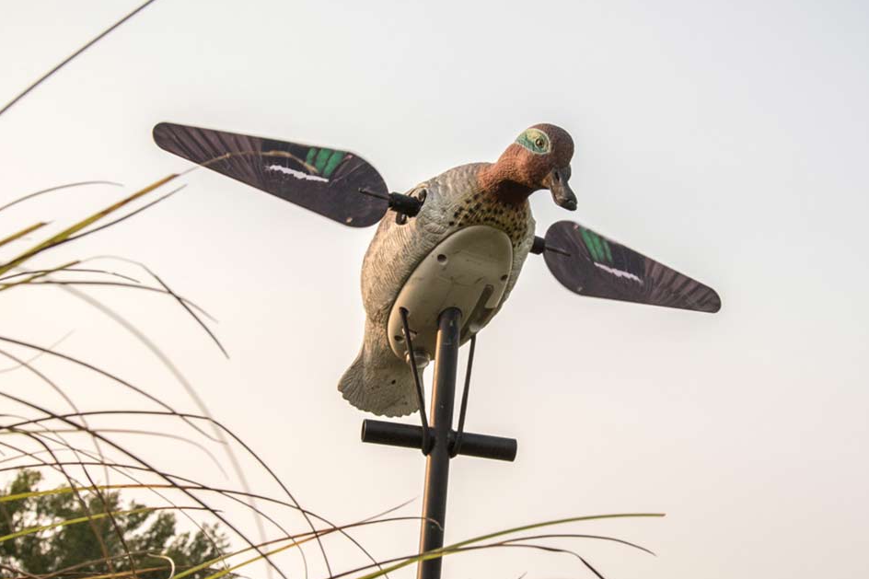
The distance from the camera to the duck decoy near (438, 243) comes out to 5 ft.
The distance from the camera to the point at (488, 253) is 5 ft.
The depth of the metal support rod near (454, 445) is 4 ft.
The point at (426, 295) has a depth from the camera of 5 ft.
From where the picture was taken, the point at (404, 248) is about 5 ft away.
From the lens, the point at (482, 194) is about 5 ft away.
